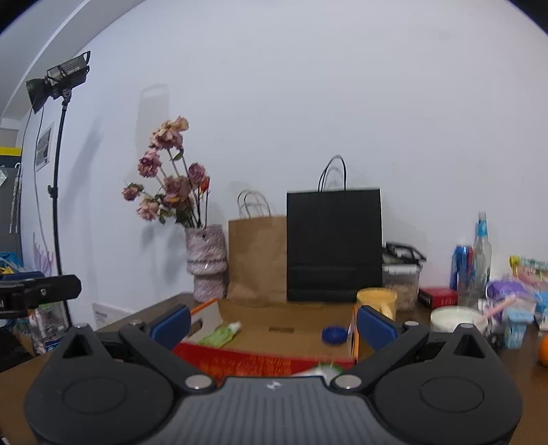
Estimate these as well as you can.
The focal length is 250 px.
Depth reading at the spot at pixel (267, 307)? Round it. Tell me briefly. Estimated at 57cm.
Assess if the box at (260, 359) is at a larger distance from the camera than the small blue cap at (334, 334). Answer yes or no. no
Tell me: the spot at pixel (362, 297) or the spot at pixel (178, 60), which is nearer the camera? Tell me briefly. Pretty sure it's the spot at pixel (362, 297).
